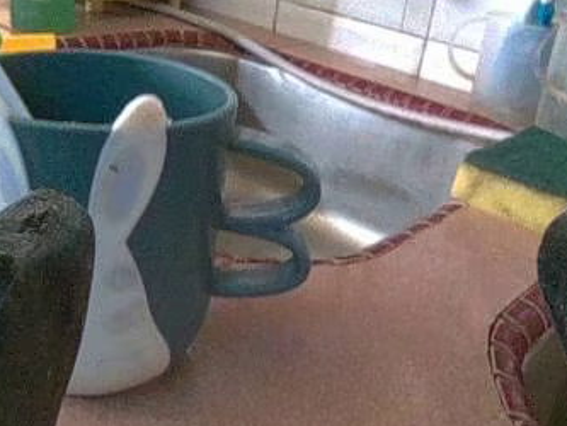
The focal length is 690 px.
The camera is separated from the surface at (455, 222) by 36.8 centimeters.
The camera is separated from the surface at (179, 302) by 20.4 centimeters.
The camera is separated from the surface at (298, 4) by 71.9 centimeters.
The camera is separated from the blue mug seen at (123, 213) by 17.8 centimeters.
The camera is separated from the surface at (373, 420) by 22.4 centimeters.
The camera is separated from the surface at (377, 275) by 30.7 centimeters.
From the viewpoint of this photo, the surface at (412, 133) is 55.9 centimeters away.
